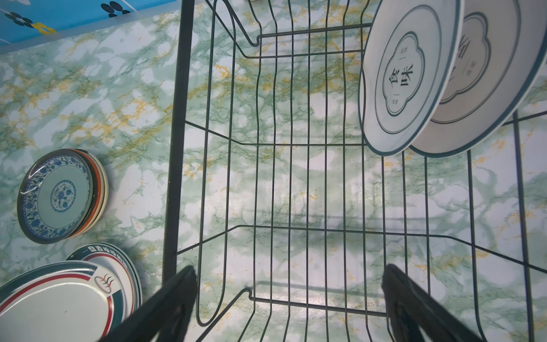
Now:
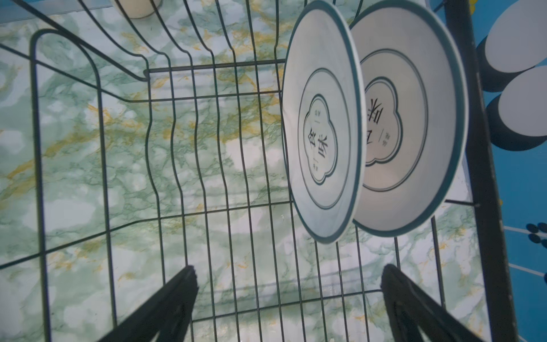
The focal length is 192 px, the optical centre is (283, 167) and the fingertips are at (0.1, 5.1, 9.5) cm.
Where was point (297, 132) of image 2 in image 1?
[377, 76]
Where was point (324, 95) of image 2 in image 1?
[416, 30]
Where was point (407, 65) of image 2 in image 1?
out of view
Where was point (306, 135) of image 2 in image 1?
[387, 77]
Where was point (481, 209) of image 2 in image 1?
out of view
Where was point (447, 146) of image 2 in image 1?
[531, 57]
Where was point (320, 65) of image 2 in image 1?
[418, 3]
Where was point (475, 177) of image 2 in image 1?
out of view
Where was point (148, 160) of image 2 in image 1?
[250, 105]
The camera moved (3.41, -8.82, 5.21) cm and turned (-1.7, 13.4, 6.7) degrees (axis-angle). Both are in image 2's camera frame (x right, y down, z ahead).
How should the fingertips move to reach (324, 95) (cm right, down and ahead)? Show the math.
Same point in image 1: (416, 30)
Lens distortion: small, but non-square pixels can throw off triangulation
Depth ≈ 14.6 cm
Right of the camera ≈ 3.1 cm
Down from the camera ≈ -5.1 cm
Offset = (right, down, depth) - fingertips = (3.1, -5.1, 14.6) - (0.1, 5.1, 9.5) = (3.0, -10.2, 5.1) cm
Would closing now pinch that exact spot? no
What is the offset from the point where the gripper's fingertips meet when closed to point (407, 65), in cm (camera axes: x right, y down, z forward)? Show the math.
Same point in image 1: out of view, so can't triangulate
Depth ≈ 13.0 cm
Right of the camera ≈ 8.4 cm
Down from the camera ≈ -6.5 cm
Offset = (right, down, depth) - fingertips = (8.4, -6.5, 13.0) - (0.1, 5.1, 9.5) = (8.3, -11.6, 3.5) cm
Would closing now pinch that exact spot? no
